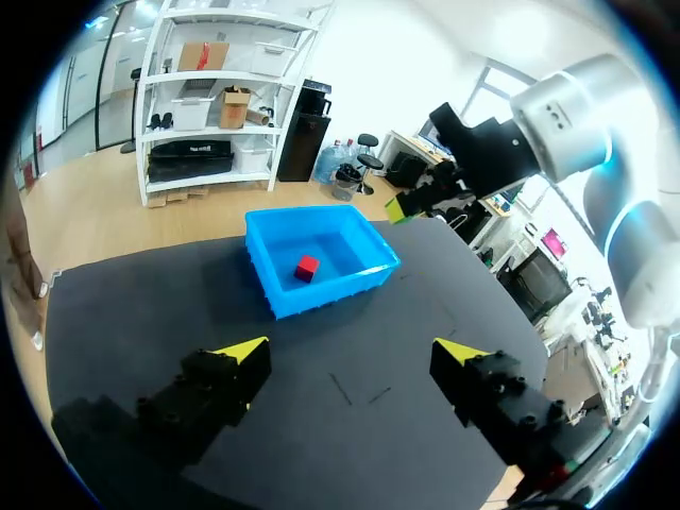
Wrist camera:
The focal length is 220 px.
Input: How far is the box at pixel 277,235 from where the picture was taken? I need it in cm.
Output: Around 38.9 centimetres.
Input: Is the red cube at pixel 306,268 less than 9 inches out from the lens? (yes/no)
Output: No.
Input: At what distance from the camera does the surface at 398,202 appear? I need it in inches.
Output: Around 9.3 inches.
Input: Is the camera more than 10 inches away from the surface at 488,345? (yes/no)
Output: Yes.
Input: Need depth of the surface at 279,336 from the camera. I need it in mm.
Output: Around 286 millimetres.
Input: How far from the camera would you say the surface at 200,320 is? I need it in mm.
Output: Around 250 millimetres.
